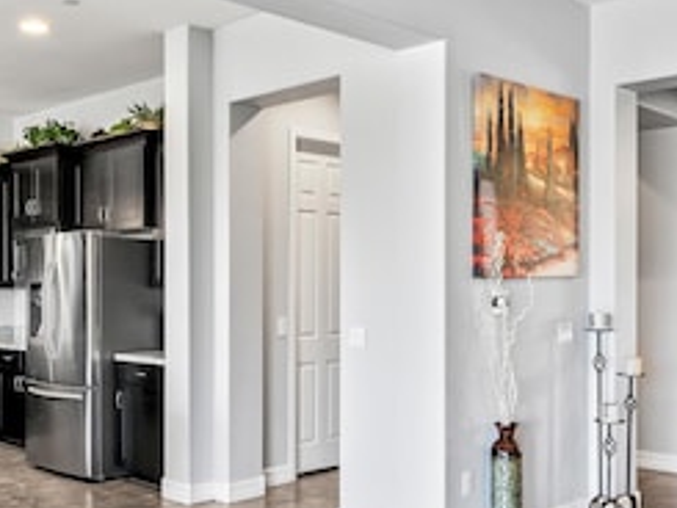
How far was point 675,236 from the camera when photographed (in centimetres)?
660

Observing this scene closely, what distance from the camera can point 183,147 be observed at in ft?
18.8

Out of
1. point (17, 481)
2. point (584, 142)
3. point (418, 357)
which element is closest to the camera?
point (418, 357)

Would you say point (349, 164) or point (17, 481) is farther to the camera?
point (17, 481)

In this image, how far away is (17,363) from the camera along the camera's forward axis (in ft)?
25.0

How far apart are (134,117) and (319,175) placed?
1521 millimetres

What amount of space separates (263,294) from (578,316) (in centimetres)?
210

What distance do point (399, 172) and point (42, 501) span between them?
10.4ft

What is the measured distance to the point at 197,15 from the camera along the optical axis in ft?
18.0

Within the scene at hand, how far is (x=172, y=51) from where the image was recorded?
587cm

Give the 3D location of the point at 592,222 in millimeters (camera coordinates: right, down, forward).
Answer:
(1475, -176, 5194)

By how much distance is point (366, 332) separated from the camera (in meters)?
4.74

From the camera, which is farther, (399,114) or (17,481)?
(17,481)

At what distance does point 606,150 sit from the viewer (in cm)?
520

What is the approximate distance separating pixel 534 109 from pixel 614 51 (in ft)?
2.52

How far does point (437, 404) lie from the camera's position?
4287mm

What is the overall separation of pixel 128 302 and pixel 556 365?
10.2ft

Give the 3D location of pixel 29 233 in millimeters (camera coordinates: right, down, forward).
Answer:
(-2594, -164, 7420)

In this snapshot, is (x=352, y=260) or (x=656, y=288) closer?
(x=352, y=260)

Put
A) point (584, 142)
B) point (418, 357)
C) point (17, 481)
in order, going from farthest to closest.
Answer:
1. point (17, 481)
2. point (584, 142)
3. point (418, 357)

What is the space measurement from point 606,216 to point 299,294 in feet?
7.20

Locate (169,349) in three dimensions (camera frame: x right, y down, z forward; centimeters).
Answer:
(-110, 63, 575)

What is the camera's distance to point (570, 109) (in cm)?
509
